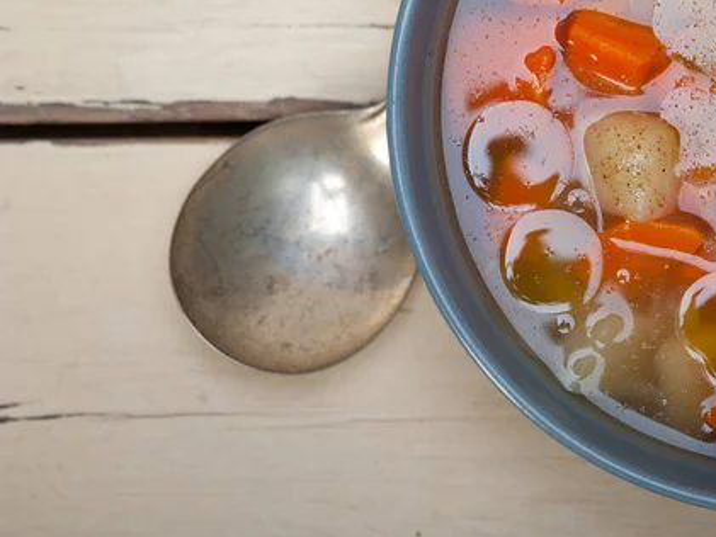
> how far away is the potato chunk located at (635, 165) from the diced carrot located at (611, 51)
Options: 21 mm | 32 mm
21 mm
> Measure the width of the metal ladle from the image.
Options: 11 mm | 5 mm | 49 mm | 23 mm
49 mm
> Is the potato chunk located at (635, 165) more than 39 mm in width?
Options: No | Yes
No
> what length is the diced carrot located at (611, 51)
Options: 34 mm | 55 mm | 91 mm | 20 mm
20 mm
